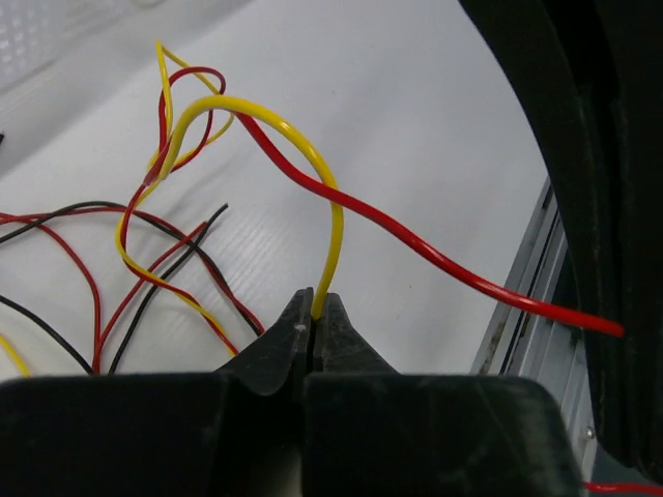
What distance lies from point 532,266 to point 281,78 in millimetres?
302

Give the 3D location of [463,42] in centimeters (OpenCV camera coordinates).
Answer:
(16.1, -26.4, 50.3)

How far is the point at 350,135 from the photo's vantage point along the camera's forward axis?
38.0 centimetres

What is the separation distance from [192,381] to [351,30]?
0.479 metres

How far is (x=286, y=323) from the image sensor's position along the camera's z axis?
108 millimetres

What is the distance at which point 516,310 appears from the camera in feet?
1.207

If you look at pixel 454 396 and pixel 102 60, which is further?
pixel 102 60

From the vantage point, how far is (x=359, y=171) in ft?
1.204

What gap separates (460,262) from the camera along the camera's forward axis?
36.7 cm

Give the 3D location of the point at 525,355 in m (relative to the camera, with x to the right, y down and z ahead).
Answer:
(0.167, 0.089, 0.353)

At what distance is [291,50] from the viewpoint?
15.62 inches

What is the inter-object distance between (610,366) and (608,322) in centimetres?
1.0

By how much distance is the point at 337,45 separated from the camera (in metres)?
0.422

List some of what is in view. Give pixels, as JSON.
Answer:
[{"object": "yellow cable", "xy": [334, 233]}, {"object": "red cable", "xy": [414, 243]}]

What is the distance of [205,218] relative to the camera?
300 mm

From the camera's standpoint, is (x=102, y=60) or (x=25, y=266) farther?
(x=102, y=60)

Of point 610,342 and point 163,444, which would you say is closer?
point 163,444

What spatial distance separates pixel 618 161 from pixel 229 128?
0.306 meters
